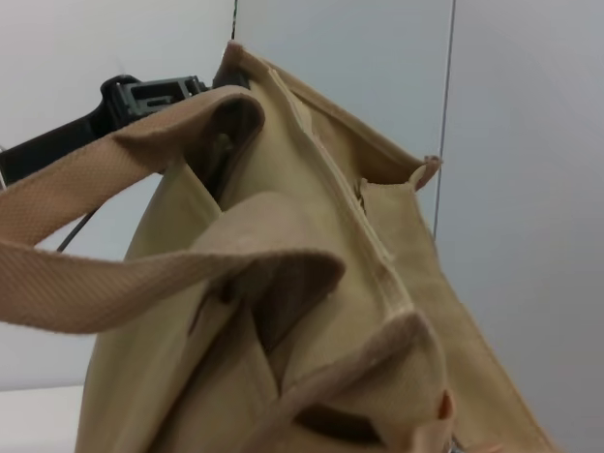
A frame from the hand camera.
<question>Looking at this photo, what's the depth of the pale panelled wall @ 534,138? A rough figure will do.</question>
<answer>~57cm</answer>
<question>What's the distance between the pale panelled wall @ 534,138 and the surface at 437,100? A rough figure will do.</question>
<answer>~12cm</answer>
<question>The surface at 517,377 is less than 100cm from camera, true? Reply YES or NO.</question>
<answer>YES</answer>
